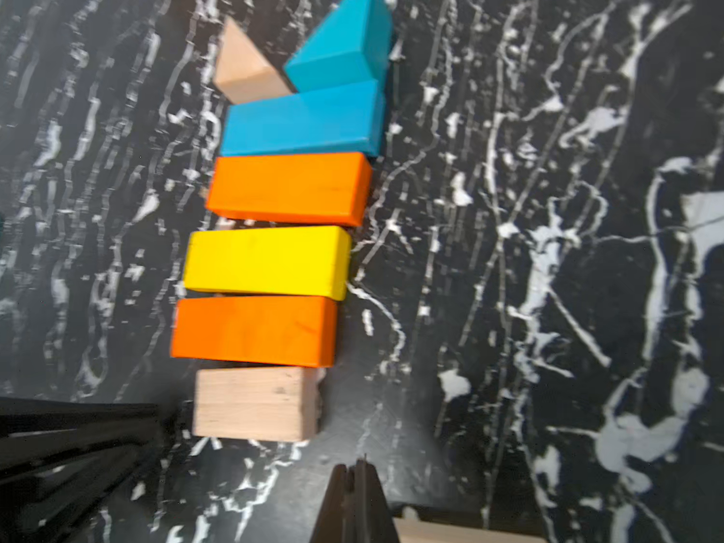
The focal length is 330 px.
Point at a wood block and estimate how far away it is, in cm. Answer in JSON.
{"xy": [311, 188], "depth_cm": 15.4}
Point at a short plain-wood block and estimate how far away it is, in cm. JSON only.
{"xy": [246, 77], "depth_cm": 16.7}
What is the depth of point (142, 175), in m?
0.23
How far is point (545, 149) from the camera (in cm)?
13.2
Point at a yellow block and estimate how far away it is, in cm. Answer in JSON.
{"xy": [269, 261], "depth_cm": 15.3}
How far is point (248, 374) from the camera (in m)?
0.15
